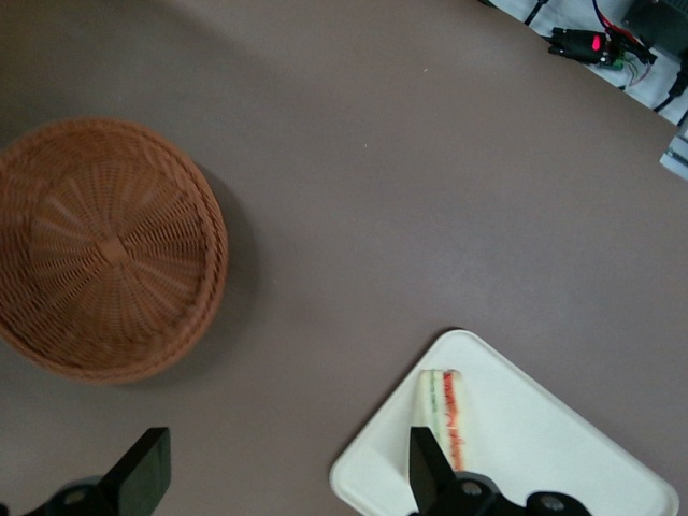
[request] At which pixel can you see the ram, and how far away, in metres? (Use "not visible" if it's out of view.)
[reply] not visible
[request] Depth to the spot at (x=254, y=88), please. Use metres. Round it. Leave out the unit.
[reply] 0.49
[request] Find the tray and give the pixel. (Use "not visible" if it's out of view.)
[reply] (x=536, y=450)
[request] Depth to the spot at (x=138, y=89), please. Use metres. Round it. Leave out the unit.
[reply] 0.49
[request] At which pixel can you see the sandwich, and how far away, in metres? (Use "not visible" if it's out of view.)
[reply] (x=443, y=414), 0.47 meters
